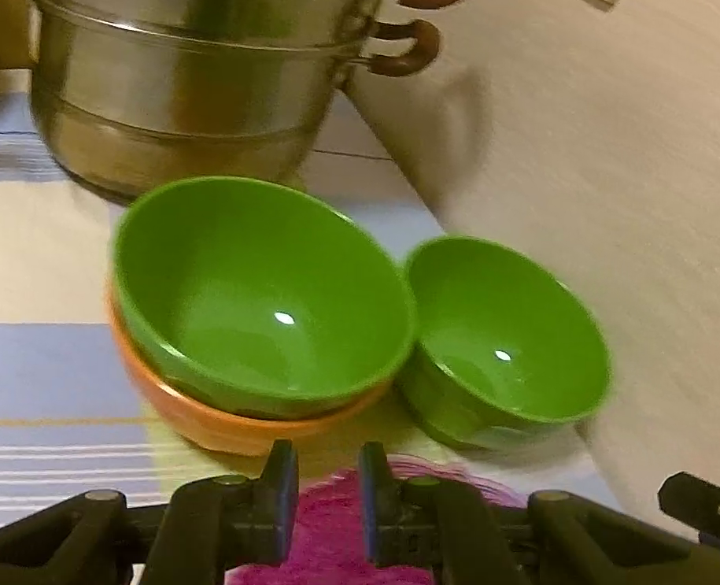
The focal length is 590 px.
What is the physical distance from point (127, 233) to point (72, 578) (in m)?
0.222

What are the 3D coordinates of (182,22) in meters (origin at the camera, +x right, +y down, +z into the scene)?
(-0.108, -0.169, 0.327)

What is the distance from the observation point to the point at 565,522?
85mm

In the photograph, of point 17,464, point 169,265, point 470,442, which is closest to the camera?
point 17,464

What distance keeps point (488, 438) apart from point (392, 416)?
2.62 inches

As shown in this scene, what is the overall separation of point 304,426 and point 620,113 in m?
0.318

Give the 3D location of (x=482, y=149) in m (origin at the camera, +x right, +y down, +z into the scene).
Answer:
(0.112, -0.131, 0.519)

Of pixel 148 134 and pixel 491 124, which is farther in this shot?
pixel 491 124

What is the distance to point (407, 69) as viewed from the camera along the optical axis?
0.413m

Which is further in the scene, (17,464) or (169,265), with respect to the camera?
(169,265)

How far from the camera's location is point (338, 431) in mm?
346

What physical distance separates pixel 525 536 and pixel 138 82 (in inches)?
14.08

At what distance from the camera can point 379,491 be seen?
0.109m

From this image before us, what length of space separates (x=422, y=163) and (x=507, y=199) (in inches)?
5.10

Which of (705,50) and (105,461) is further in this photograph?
(705,50)

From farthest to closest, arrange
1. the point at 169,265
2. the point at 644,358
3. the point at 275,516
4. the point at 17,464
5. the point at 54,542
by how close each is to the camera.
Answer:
the point at 644,358, the point at 169,265, the point at 17,464, the point at 275,516, the point at 54,542

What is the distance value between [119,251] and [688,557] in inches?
9.60

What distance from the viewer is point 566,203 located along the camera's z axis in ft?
1.437

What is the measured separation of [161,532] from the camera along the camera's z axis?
0.261 feet

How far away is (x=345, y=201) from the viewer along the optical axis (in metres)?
0.530

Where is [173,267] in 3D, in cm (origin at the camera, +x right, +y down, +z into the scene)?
(-10.2, -1.4, 31.1)

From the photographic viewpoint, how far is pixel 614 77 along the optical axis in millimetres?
387

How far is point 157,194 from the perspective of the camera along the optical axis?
0.286 meters
